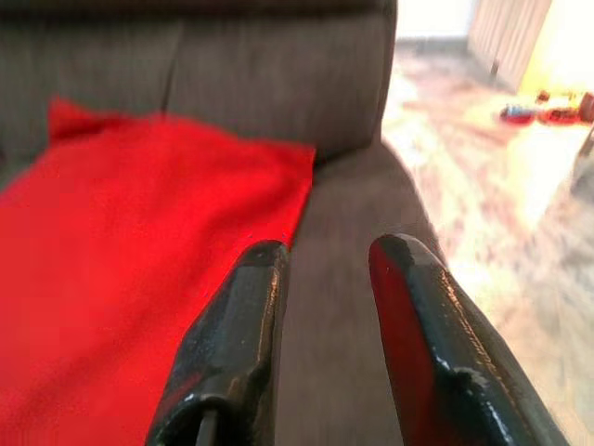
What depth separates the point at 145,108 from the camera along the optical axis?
0.53 m

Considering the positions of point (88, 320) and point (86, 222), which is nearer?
point (88, 320)

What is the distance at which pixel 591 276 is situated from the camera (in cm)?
114.0

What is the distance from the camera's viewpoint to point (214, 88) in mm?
508

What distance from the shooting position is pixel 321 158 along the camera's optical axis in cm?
54.9

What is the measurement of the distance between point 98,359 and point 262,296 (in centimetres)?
30.6

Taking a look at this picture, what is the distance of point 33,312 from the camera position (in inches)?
13.27

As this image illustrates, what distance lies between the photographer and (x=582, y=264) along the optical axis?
1176 mm

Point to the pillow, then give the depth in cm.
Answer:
[140,250], 38.7 cm

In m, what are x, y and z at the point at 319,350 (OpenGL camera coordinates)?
(0.021, -0.117, -0.328)

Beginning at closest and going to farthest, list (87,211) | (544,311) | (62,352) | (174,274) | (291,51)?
1. (62,352)
2. (174,274)
3. (87,211)
4. (291,51)
5. (544,311)

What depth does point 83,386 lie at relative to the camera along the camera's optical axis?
294 millimetres

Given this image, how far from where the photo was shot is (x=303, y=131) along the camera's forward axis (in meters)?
0.52

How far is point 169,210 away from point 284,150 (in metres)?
0.18

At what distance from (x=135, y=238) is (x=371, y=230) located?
0.854 feet

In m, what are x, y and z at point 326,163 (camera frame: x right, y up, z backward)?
(0.045, 0.079, -0.556)

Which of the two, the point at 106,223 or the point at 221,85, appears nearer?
the point at 106,223

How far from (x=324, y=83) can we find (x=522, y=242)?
3.532ft
